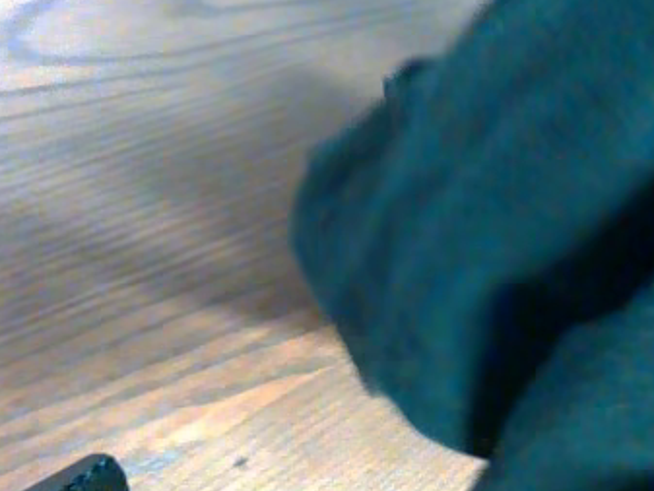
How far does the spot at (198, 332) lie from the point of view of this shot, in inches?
12.9 in
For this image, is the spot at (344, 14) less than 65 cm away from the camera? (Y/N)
Y
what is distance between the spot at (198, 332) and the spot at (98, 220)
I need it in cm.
8.0 cm
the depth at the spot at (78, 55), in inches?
15.2 in
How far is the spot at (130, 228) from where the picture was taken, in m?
0.346 m
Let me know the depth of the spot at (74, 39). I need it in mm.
391 mm
